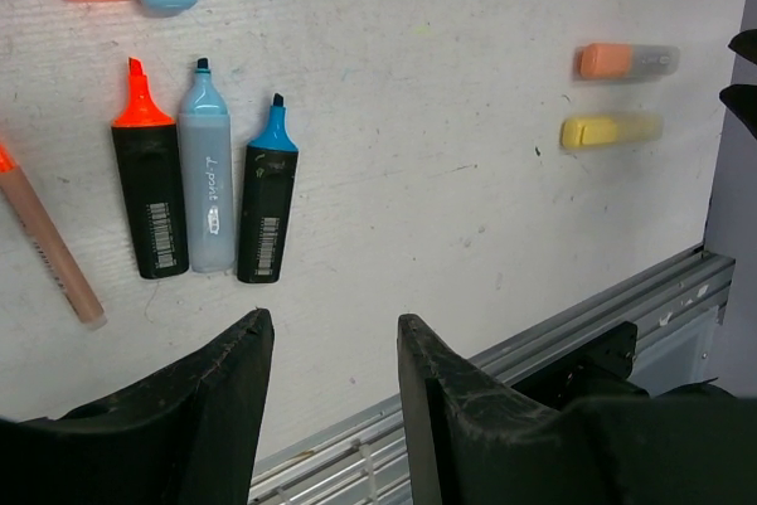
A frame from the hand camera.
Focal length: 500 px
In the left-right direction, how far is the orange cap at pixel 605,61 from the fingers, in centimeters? 18.5 right
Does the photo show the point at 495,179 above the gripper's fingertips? yes
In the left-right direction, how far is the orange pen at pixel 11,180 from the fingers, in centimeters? 13.5 left
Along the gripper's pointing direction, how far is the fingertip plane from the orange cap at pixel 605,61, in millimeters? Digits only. 256
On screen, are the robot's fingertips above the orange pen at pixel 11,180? no
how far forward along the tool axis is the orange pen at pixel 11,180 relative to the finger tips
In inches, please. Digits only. 2.9
